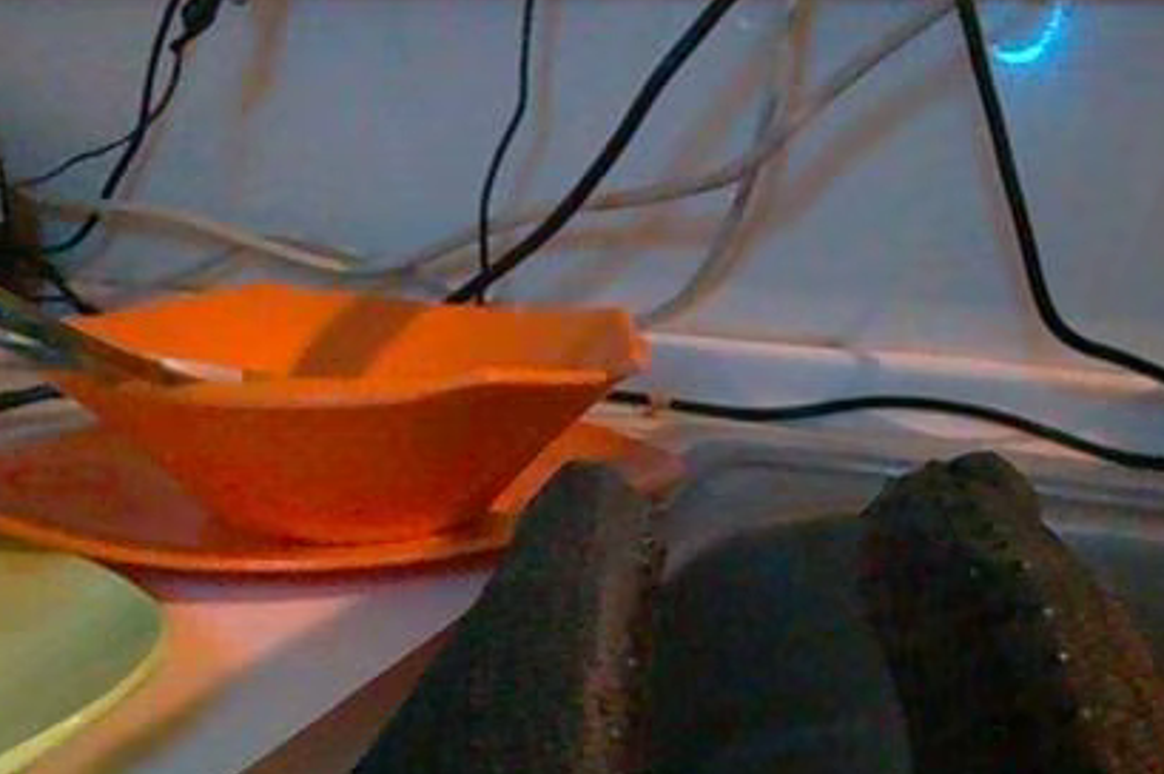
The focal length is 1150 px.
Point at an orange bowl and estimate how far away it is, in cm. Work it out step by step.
Position in the image: (385, 419)
Edge pixels: (71, 396), (559, 433)
Size in the image = sqrt((559 - 71)^2 + (433 - 396)^2) = 489 px
Real size ≈ 12.2 cm
Depth = focal length * real size / size in the image = 1150 * 12.2 / 489 = 28.7 cm
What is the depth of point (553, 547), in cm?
8.1
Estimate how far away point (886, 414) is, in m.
0.509
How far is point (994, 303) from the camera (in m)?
0.503
